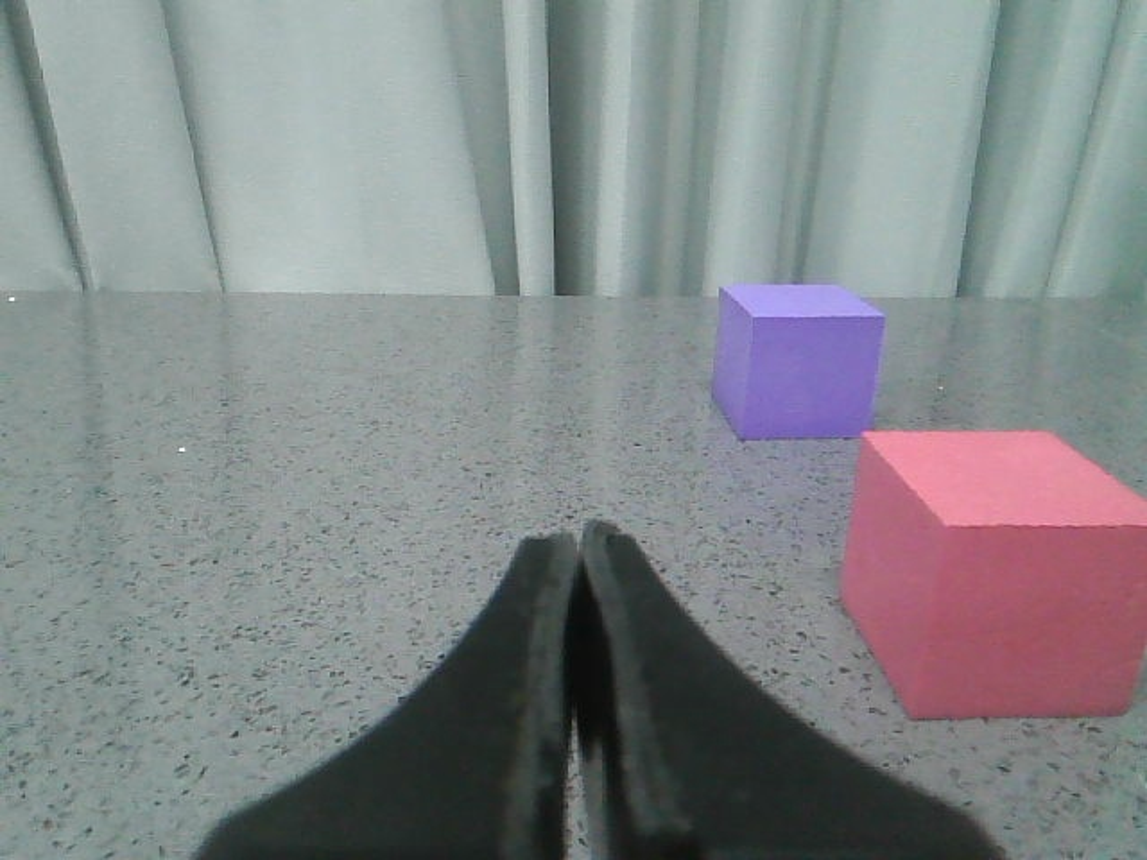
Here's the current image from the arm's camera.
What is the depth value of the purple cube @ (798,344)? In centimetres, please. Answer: Roughly 39.3 centimetres.
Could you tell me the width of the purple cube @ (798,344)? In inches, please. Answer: My estimate is 3.1 inches.
